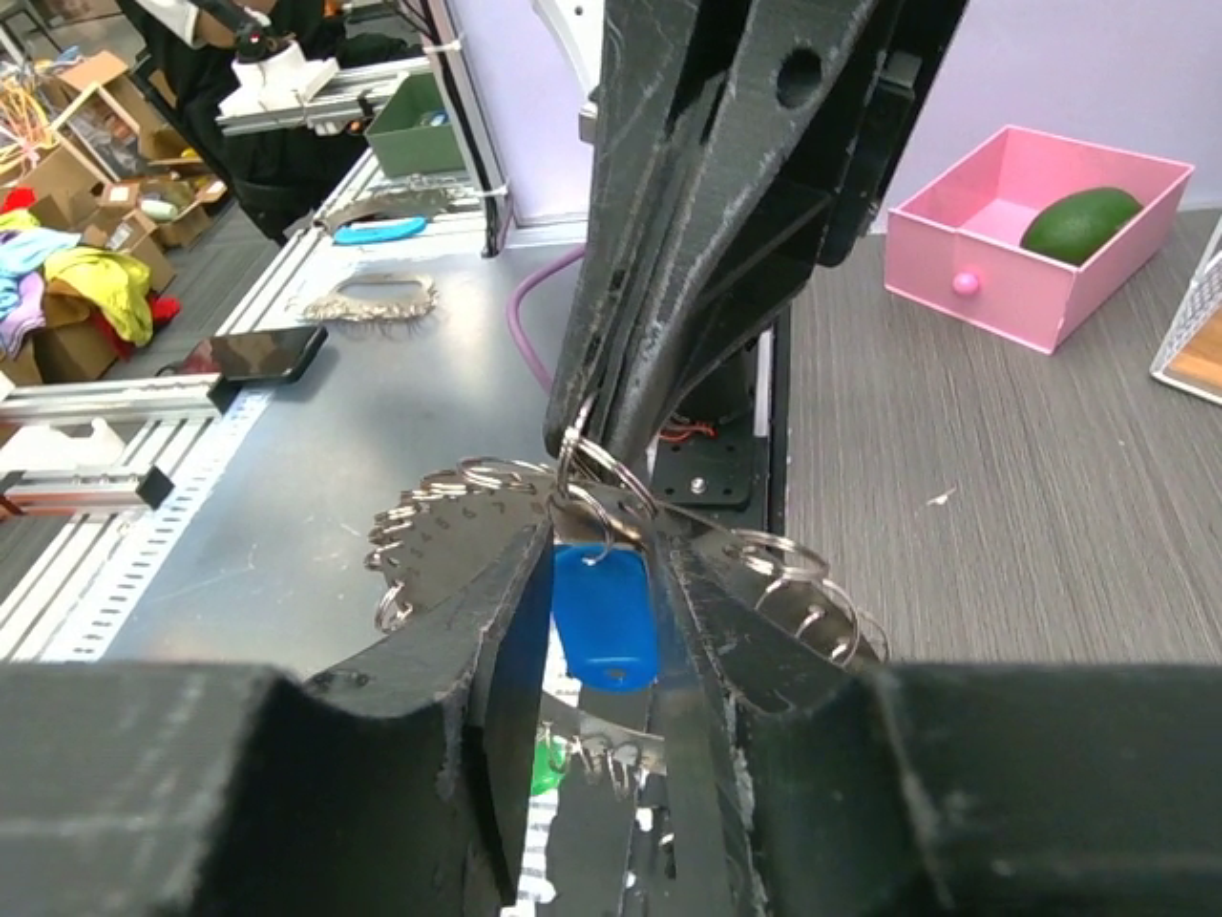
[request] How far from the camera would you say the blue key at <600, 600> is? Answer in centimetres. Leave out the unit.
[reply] 16
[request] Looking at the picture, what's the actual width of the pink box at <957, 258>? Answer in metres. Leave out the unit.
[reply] 0.17
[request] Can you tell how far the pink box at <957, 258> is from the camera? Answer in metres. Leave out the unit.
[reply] 0.57
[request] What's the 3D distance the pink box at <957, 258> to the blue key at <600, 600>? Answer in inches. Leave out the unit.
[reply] 20
